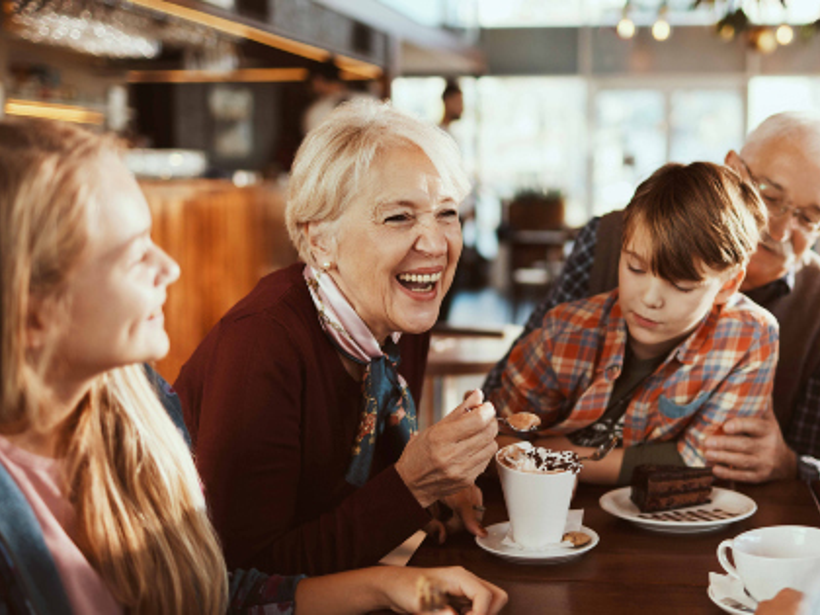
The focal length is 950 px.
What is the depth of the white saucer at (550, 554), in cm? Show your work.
Edges: (475, 538), (597, 545)
True span ≈ 17.1 cm
Span in the image = √((597 - 475)² + (545 - 538)²) = 122 px
Depth = focal length × true span / span in the image = 950 × 17.1 / 122 = 133.2 cm
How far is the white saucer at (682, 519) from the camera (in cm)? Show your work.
Edges: (600, 507), (757, 507)
True span ≈ 25.2 cm
Span in the image = 757 - 600 = 157 px
Depth = focal length × true span / span in the image = 950 × 25.2 / 157 = 152.5 cm
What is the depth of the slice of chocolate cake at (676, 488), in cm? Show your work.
Edges: (631, 488), (712, 488)
True span ≈ 13.3 cm
Span in the image = 712 - 631 = 81 px
Depth = focal length × true span / span in the image = 950 × 13.3 / 81 = 156.0 cm
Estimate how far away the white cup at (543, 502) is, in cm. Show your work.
Edges: (528, 443), (528, 549)
True span ≈ 14.9 cm
Span in the image = 549 - 443 = 106 px
Depth = focal length × true span / span in the image = 950 × 14.9 / 106 = 133.5 cm
